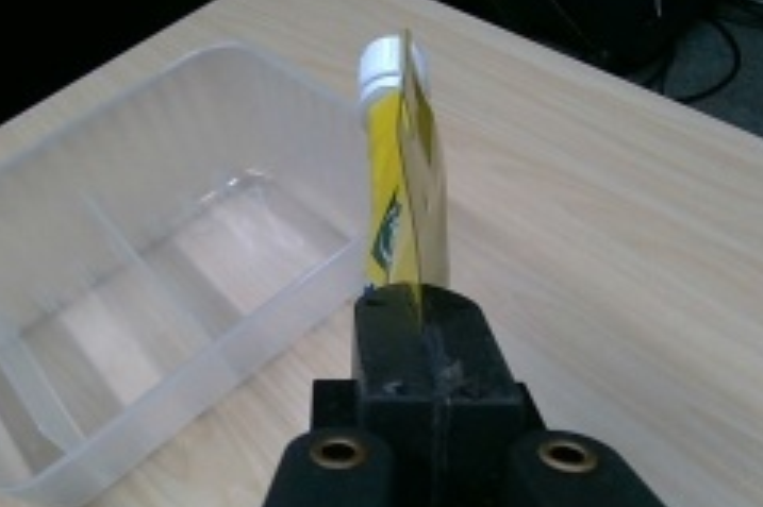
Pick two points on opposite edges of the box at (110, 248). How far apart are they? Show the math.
Physical size ≈ 16.4 cm
Opposite edges: (42, 142), (212, 404)
Apparent size = √((212 − 42)² + (404 − 142)²) = 312 px
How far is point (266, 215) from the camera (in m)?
0.43
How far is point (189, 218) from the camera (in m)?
0.43
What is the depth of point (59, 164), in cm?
36.8
